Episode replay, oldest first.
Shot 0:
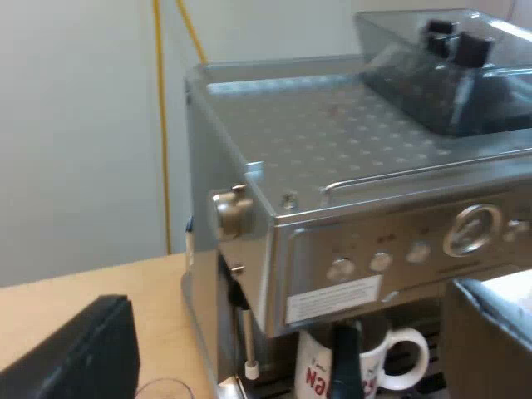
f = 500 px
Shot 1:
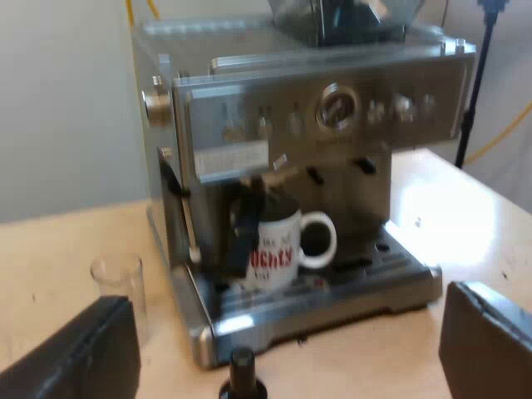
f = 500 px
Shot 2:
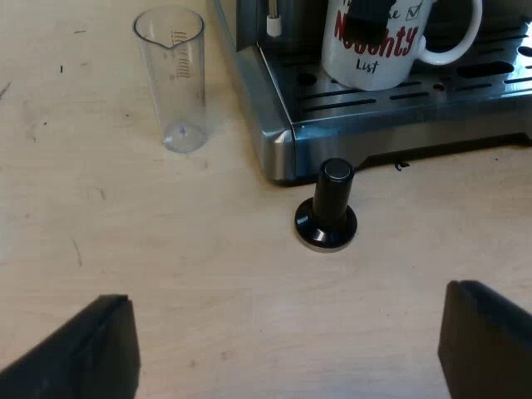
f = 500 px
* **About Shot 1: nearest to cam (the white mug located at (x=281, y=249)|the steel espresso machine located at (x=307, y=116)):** the steel espresso machine
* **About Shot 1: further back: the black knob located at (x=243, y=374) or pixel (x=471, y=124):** pixel (x=471, y=124)
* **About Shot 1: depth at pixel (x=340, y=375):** 552 millimeters
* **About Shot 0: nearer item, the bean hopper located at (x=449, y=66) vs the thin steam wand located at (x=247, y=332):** the bean hopper
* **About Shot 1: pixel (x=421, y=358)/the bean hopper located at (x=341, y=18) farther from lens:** pixel (x=421, y=358)
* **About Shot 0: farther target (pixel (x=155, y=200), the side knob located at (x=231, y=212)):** pixel (x=155, y=200)
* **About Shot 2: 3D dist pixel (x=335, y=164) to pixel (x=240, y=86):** 152 millimeters
